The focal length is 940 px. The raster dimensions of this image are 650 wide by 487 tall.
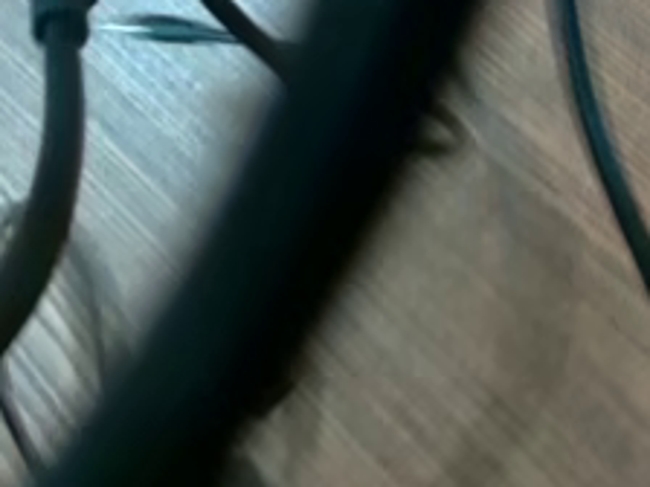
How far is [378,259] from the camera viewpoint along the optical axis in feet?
0.979

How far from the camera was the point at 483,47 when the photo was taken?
0.298 m

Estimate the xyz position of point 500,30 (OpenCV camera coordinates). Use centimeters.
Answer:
(5.3, -6.7, 29.8)

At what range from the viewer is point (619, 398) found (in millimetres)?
285

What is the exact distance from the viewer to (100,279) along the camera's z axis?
0.312 metres

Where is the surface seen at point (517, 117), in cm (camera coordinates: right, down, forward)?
(5.7, -3.9, 29.5)

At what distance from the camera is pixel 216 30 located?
31.2cm

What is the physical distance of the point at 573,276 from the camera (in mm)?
289

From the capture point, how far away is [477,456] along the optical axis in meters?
0.290

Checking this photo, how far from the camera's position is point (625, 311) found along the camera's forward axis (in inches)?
11.28

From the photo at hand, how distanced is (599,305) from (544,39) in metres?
0.081

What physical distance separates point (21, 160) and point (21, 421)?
0.294ft

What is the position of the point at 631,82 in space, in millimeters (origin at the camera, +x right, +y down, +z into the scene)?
(89, -48, 291)

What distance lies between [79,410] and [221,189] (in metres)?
0.088

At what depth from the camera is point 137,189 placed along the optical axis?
12.29 inches
